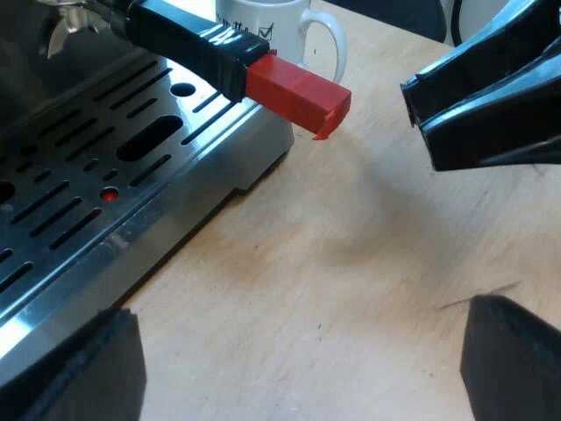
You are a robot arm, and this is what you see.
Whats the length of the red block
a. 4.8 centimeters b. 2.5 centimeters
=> a
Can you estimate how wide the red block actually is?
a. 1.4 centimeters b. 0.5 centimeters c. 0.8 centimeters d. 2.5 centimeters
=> d
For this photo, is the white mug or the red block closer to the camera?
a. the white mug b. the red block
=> b
